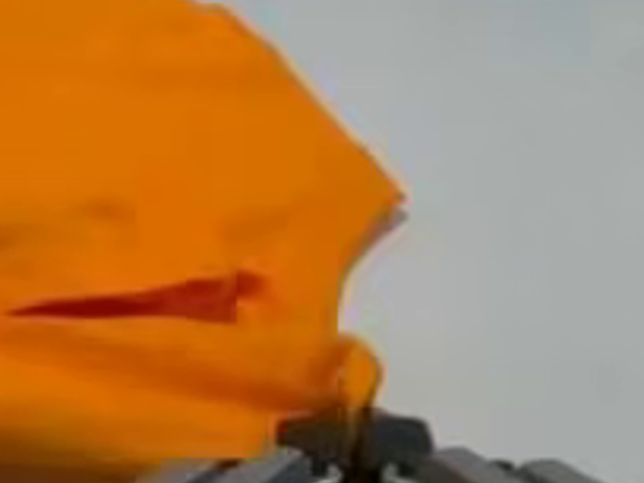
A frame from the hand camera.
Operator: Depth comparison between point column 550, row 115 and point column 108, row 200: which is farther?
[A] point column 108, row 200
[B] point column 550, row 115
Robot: B
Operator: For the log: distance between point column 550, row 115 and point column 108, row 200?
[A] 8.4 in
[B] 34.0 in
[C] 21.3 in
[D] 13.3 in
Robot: A
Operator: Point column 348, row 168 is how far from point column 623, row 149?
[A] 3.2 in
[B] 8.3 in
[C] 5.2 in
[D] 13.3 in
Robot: C
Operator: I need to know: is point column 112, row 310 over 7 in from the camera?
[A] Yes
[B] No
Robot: A
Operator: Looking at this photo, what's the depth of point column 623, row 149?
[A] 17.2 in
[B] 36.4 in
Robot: A
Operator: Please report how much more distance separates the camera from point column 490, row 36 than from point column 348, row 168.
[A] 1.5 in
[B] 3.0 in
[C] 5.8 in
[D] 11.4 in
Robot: C
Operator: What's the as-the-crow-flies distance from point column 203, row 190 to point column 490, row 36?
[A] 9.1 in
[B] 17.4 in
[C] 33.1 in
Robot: A
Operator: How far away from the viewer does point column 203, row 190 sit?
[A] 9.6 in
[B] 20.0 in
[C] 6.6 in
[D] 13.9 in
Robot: D
